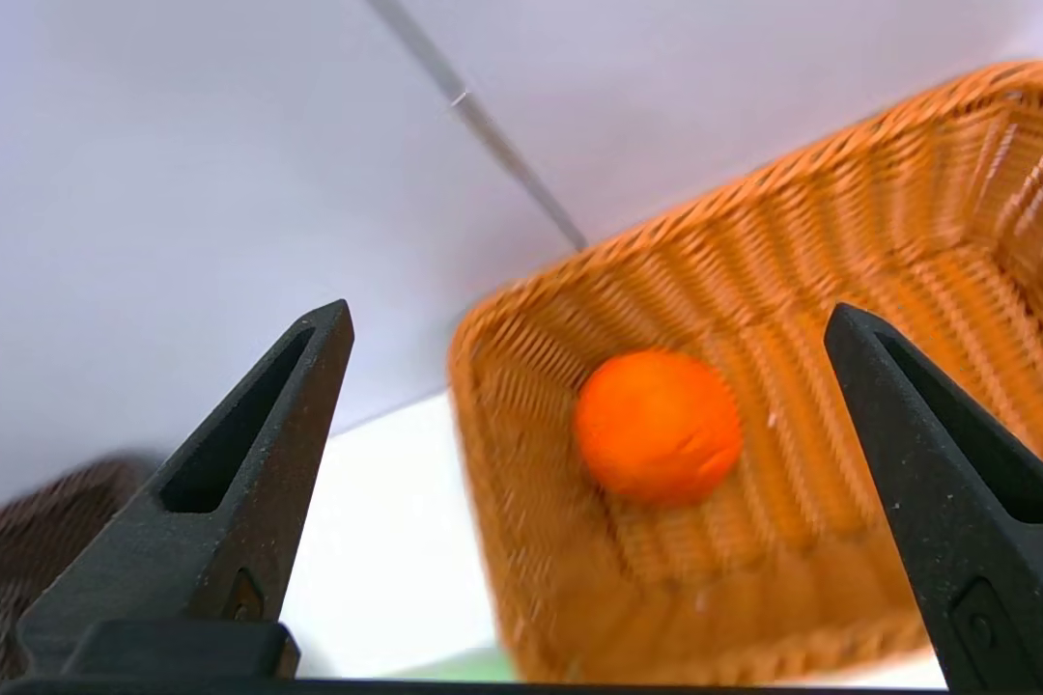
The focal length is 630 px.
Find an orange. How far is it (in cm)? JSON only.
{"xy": [658, 430], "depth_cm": 26.4}
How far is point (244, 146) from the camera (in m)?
0.197
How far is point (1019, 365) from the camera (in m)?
0.278
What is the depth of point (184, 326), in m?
0.281
